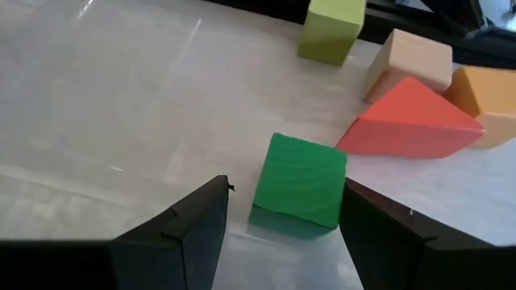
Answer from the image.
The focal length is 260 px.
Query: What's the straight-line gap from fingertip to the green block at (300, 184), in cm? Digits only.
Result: 1.6
